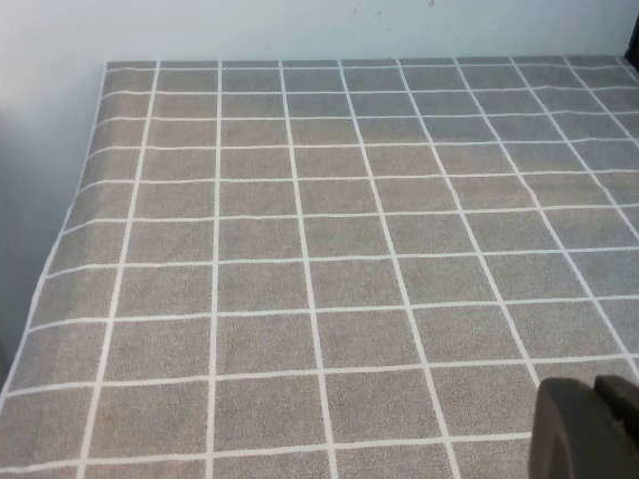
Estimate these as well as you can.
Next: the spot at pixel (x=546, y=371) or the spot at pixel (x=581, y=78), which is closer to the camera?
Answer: Pretty sure it's the spot at pixel (x=546, y=371).
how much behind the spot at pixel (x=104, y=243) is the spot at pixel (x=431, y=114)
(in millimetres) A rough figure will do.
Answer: 119 millimeters.
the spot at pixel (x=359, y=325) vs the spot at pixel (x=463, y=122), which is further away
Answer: The spot at pixel (x=463, y=122), by depth.
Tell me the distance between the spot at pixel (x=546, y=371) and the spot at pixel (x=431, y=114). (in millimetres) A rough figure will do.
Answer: The distance is about 235 millimeters.
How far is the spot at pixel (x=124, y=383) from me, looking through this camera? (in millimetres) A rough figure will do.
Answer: The spot at pixel (x=124, y=383) sits about 291 millimeters away.
